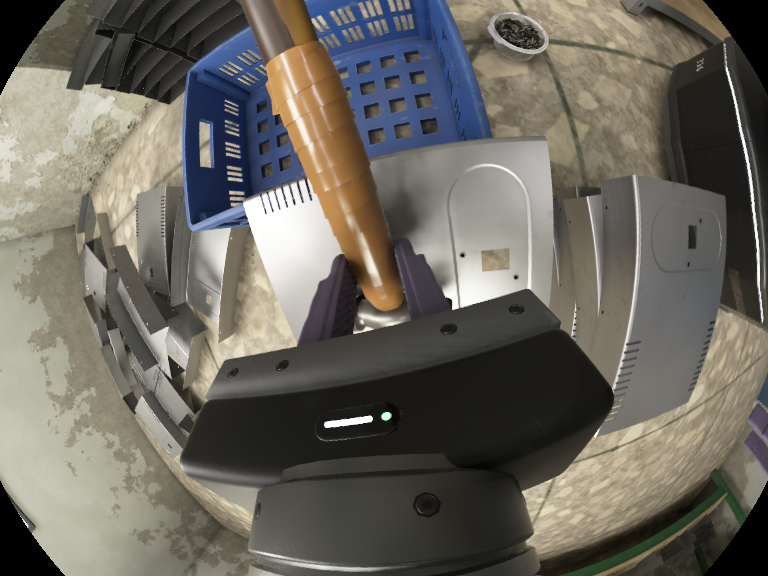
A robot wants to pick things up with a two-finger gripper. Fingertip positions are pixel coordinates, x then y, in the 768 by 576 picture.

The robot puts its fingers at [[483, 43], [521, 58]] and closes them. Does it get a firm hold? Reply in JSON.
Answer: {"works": false, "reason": "finger_hits_object"}

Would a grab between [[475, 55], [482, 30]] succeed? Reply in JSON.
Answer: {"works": false, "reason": "slips"}

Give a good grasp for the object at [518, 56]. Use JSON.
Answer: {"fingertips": [[499, 63], [506, 37]]}

